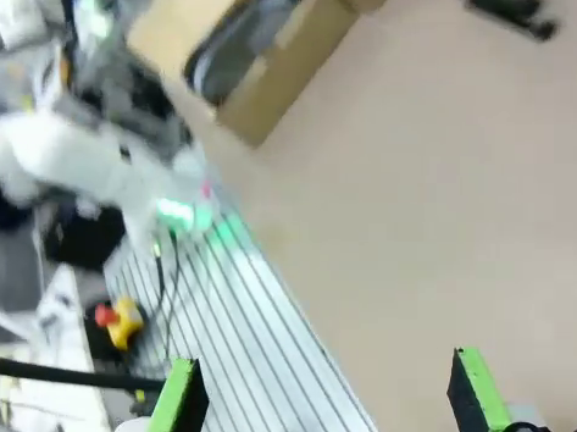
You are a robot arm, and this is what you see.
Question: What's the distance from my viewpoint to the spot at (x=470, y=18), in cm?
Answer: The camera is 45.9 cm from the spot at (x=470, y=18).

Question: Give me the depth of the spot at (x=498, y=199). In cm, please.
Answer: 37.7 cm.

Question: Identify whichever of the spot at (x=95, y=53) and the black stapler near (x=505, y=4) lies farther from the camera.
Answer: Looks like the spot at (x=95, y=53).

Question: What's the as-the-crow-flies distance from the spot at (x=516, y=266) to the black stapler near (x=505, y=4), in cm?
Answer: I get 27.2 cm.

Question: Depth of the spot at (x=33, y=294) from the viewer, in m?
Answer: Around 3.083 m.

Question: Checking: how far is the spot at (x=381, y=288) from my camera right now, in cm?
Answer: It's roughly 42.7 cm from the lens.

